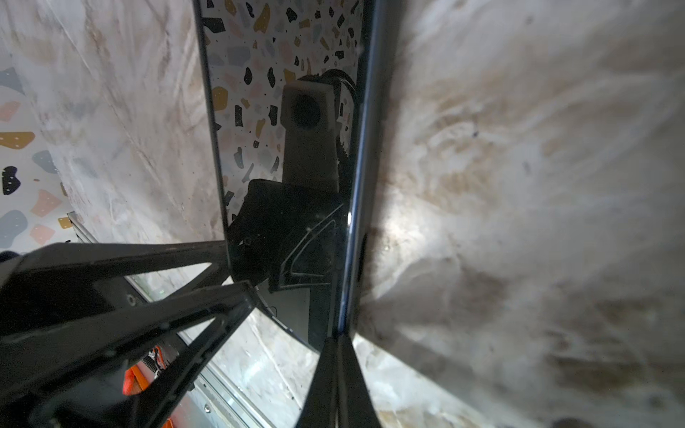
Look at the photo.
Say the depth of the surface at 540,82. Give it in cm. Estimated at 4.8 centimeters.
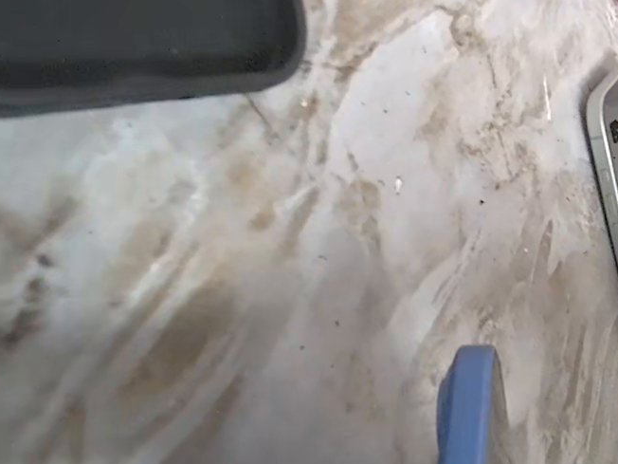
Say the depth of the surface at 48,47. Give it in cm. Estimated at 11.2 centimeters.
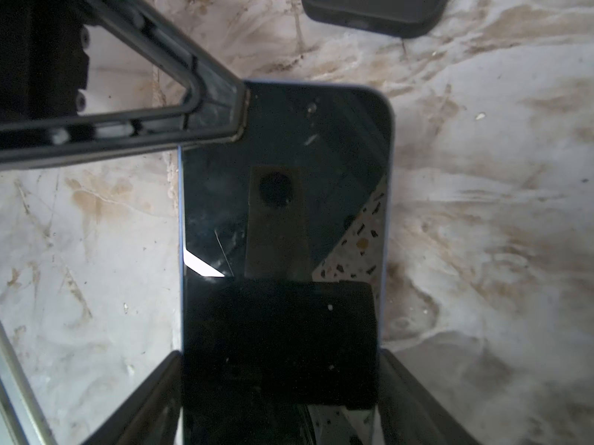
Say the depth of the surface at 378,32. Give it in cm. Estimated at 13.0 centimeters.
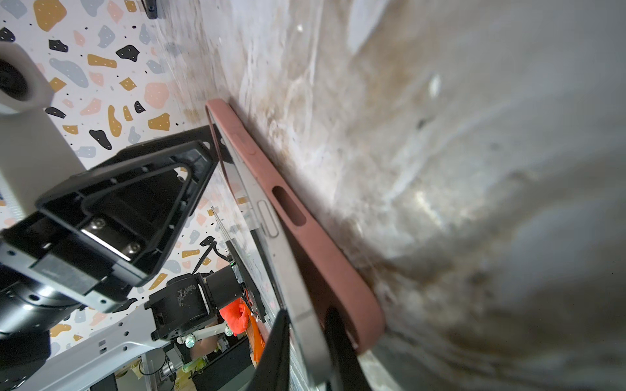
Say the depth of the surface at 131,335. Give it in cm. Estimated at 32.5 centimeters.
